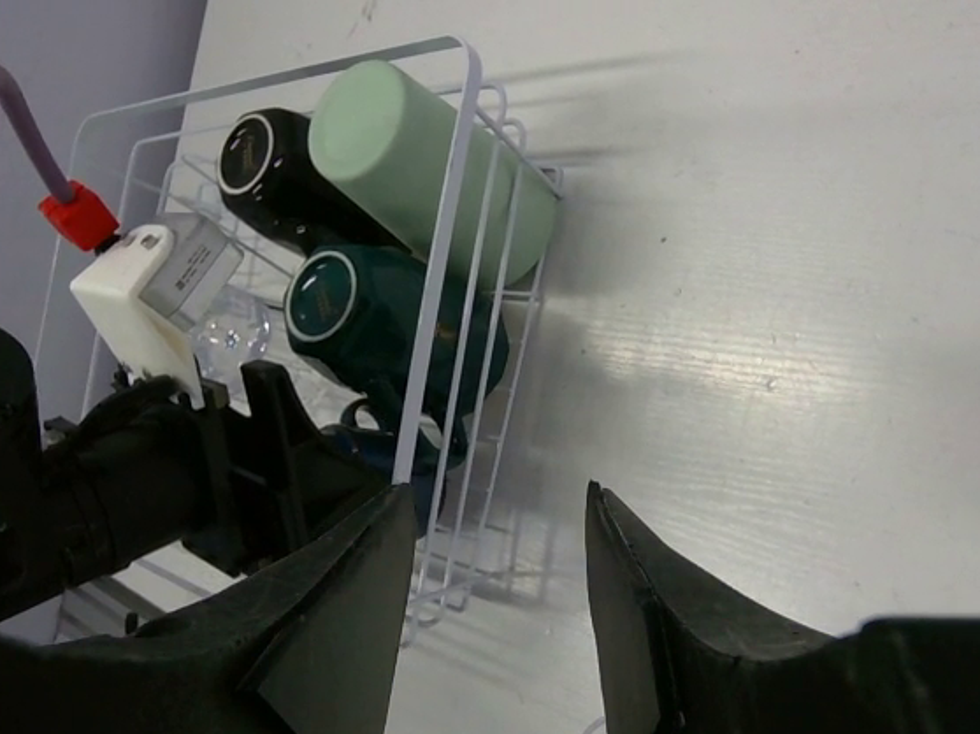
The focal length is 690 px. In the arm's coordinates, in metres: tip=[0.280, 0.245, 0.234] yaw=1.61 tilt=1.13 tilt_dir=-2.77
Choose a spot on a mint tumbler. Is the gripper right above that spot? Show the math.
Mint tumbler: at (429, 158)
Where the gripper would land: (778, 513)
Error right in the image ~ -0.119 m
Error up in the image ~ 0.164 m
Image right, in the arm's axes = (cos(yaw), sin(yaw)) = (cos(1.61), sin(1.61)) = (-0.039, 0.999)
Image up, in the arm's axes = (-sin(yaw), cos(yaw)) = (-0.999, -0.039)
Move = error right * image right + error up * image up = -0.119 * (-0.039, 0.999) + 0.164 * (-0.999, -0.039) = (-0.159, -0.125) m
Goal = tip + move = (0.280, 0.245) + (-0.159, -0.125) = (0.121, 0.120) m
Distance to move = sqrt((-0.159)**2 + (-0.125)**2) = 0.202 m
Lined up (within 0.02 m)? 0.202 >= 0.02, so no
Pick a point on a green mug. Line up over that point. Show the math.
Green mug: at (385, 323)
Where the gripper would land: (778, 513)
Error right in the image ~ -0.150 m
Error up in the image ~ 0.090 m
Image right, in the arm's axes = (cos(yaw), sin(yaw)) = (cos(1.61), sin(1.61)) = (-0.039, 0.999)
Image up, in the arm's axes = (-sin(yaw), cos(yaw)) = (-0.999, -0.039)
Move = error right * image right + error up * image up = -0.150 * (-0.039, 0.999) + 0.090 * (-0.999, -0.039) = (-0.084, -0.153) m
Goal = tip + move = (0.280, 0.245) + (-0.084, -0.153) = (0.196, 0.092) m
Distance to move = sqrt((-0.084)**2 + (-0.153)**2) = 0.175 m
Lined up already (within 0.02 m)? 0.175 >= 0.02, so no
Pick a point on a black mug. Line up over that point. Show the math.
Black mug: at (271, 167)
Where the gripper would land: (778, 513)
Error right in the image ~ -0.225 m
Error up in the image ~ 0.186 m
Image right, in the arm's axes = (cos(yaw), sin(yaw)) = (cos(1.61), sin(1.61)) = (-0.039, 0.999)
Image up, in the arm's axes = (-sin(yaw), cos(yaw)) = (-0.999, -0.039)
Move = error right * image right + error up * image up = -0.225 * (-0.039, 0.999) + 0.186 * (-0.999, -0.039) = (-0.177, -0.232) m
Goal = tip + move = (0.280, 0.245) + (-0.177, -0.232) = (0.103, 0.013) m
Distance to move = sqrt((-0.177)**2 + (-0.232)**2) = 0.292 m
Lined up already (within 0.02 m)? 0.292 >= 0.02, so no
